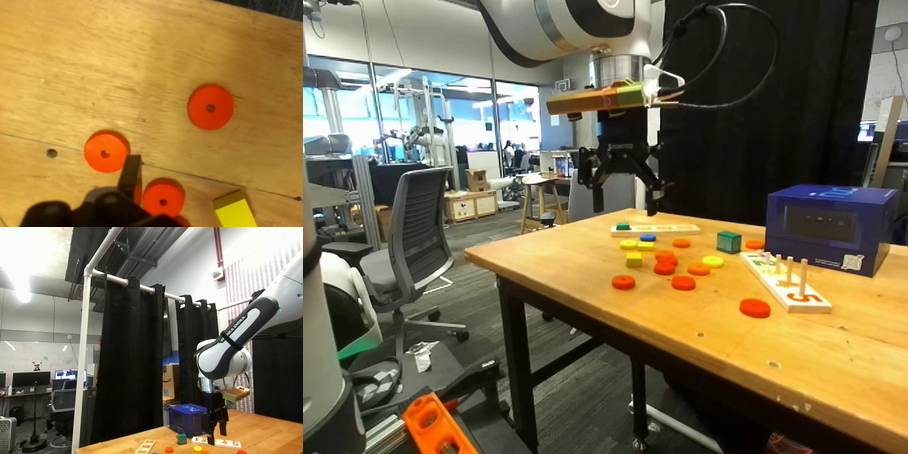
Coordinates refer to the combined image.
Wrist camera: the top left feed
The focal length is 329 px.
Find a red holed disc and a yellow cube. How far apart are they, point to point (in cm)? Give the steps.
Red holed disc: pixel (163, 195), depth: about 28.4 cm
Yellow cube: pixel (235, 215), depth: about 28.2 cm
Gap across the image: about 6.4 cm
Depth gap = 28.4 - 28.2 = 0.2 cm
Total distance = sqrt(gap across the image^2 + depth gap^2) = sqrt(6.4^2 + 0.2^2) = 6.4 cm
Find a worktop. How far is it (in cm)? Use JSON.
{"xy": [149, 54], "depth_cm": 25.5}
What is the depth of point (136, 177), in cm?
13.4
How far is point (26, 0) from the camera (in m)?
0.24
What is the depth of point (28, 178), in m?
0.29
